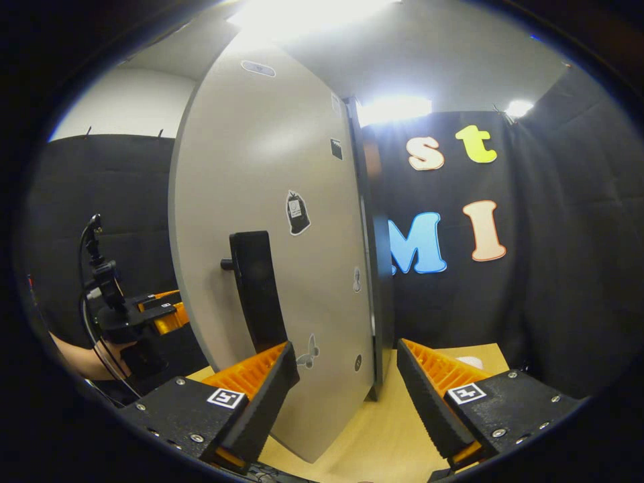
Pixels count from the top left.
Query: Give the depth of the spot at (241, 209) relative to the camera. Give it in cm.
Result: 15.9
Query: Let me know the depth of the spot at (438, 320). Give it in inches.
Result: 32.3
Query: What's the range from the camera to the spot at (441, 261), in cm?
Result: 86.2
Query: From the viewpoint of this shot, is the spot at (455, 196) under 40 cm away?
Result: No.
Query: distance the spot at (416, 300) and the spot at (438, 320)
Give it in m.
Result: 0.159
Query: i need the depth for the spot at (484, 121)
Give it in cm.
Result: 83.5
